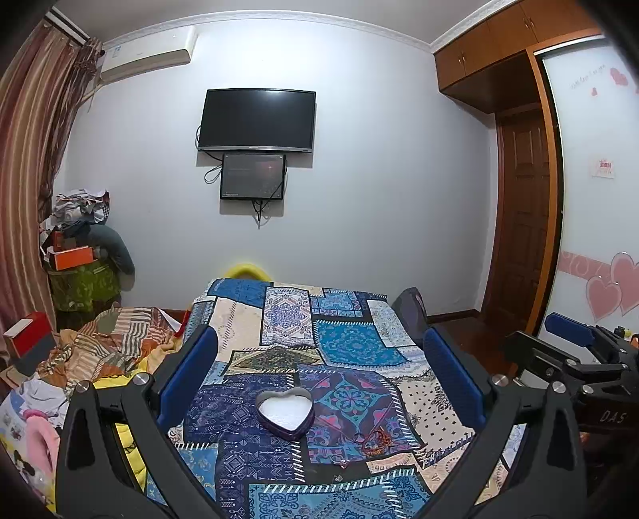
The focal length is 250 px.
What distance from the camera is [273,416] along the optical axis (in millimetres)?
341

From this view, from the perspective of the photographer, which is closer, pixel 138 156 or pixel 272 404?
pixel 272 404

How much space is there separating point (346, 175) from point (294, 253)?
631mm

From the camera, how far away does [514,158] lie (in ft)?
5.030

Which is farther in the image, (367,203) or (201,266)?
(367,203)

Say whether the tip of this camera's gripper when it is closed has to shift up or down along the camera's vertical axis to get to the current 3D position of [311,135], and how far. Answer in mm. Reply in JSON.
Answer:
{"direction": "up", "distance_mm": 810}

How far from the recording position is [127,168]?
125.5 centimetres

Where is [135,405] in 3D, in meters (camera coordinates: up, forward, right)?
(-0.046, 0.049, -0.057)

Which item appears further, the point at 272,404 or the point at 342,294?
the point at 342,294

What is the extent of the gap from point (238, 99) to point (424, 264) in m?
1.822

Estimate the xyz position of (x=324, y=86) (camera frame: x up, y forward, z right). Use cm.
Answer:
(119.9, 142.2, 2.9)

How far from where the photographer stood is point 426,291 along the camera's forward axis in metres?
1.912

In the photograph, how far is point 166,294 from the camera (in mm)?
1499

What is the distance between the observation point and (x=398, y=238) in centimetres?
175.3

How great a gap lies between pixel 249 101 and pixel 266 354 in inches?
57.56

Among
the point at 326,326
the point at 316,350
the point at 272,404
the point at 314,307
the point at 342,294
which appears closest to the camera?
the point at 272,404

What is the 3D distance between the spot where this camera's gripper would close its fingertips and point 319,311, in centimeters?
76.5

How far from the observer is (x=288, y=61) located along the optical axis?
52.37 inches

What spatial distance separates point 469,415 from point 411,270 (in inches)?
74.57

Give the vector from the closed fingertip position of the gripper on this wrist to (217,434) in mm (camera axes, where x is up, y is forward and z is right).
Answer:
(-253, 166, -167)

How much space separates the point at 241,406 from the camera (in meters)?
0.363

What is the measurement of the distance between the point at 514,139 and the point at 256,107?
2136mm

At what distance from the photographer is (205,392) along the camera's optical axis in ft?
1.239

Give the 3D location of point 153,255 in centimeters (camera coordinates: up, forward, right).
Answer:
(1.5, 142.7, -116.0)

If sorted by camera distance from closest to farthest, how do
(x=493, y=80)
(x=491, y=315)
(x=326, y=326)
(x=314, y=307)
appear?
(x=326, y=326) < (x=314, y=307) < (x=493, y=80) < (x=491, y=315)

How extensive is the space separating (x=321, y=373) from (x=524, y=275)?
1.952 m

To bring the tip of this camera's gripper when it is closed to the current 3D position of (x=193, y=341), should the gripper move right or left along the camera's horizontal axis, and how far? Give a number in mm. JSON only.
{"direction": "left", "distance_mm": 54}
